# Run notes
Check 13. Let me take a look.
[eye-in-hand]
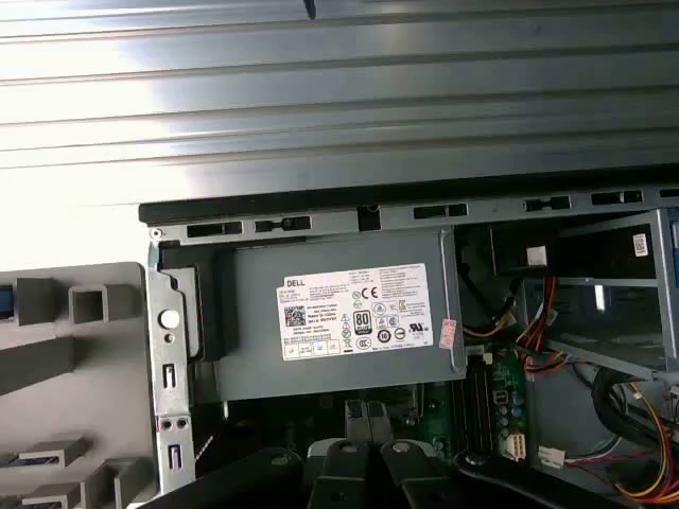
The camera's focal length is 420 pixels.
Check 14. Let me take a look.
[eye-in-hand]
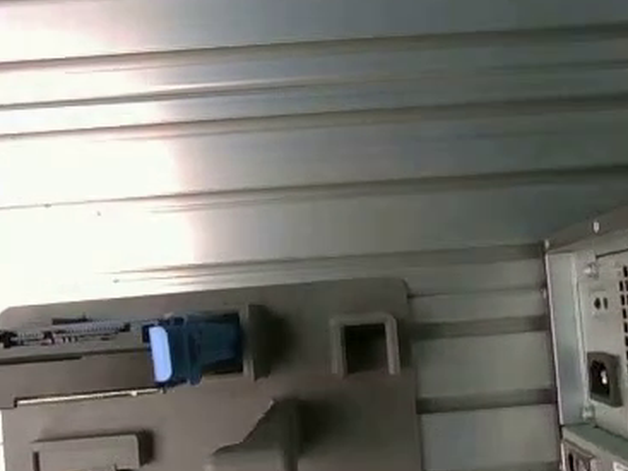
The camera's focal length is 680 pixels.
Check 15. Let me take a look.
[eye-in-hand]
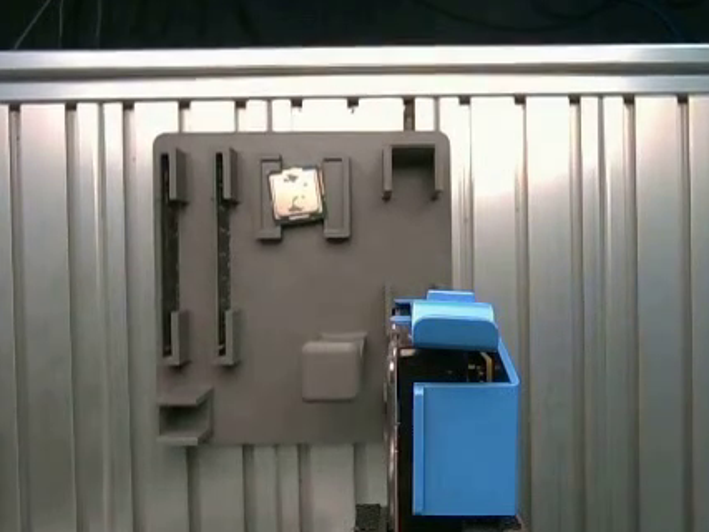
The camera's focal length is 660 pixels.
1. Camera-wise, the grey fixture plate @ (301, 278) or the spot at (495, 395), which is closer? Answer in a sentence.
Comparing the grey fixture plate @ (301, 278) and the spot at (495, 395), the smaller distance from the camera belongs to the spot at (495, 395).
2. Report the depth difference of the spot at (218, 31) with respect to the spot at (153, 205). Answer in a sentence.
Compared with the spot at (153, 205), the spot at (218, 31) is farther from the lens by 33.6 inches.
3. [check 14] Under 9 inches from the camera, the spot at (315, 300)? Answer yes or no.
No
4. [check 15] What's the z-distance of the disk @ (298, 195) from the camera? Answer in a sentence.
Relative to the camera, the disk @ (298, 195) sits at a depth of 17.9 inches.
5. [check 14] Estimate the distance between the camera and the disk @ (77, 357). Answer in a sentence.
The z-distance from the camera to the disk @ (77, 357) is 8.5 inches.
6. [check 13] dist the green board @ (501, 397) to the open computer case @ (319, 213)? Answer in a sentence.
The 3D distance between the green board @ (501, 397) and the open computer case @ (319, 213) comes to 9.6 inches.
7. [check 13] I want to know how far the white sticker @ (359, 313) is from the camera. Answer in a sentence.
From where the picture was taken, the white sticker @ (359, 313) is about 8.5 inches away.
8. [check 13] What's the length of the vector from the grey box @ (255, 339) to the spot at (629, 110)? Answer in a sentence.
The distance separating the grey box @ (255, 339) and the spot at (629, 110) is roughly 15.9 inches.
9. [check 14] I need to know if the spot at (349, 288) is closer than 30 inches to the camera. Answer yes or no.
Yes
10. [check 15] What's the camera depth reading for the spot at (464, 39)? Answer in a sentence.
The spot at (464, 39) appears at a camera distance of 51.7 inches.
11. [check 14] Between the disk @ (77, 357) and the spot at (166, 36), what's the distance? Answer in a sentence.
The distance separating the disk @ (77, 357) and the spot at (166, 36) is roughly 8.9 inches.
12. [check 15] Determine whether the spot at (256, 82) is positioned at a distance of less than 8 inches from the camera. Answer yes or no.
No
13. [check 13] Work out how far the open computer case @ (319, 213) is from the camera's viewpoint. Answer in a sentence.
The estimated depth of the open computer case @ (319, 213) from the camera is 8.2 inches.
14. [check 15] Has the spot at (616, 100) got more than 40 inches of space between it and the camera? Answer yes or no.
No
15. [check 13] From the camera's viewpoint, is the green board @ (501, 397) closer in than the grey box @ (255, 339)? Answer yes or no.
No
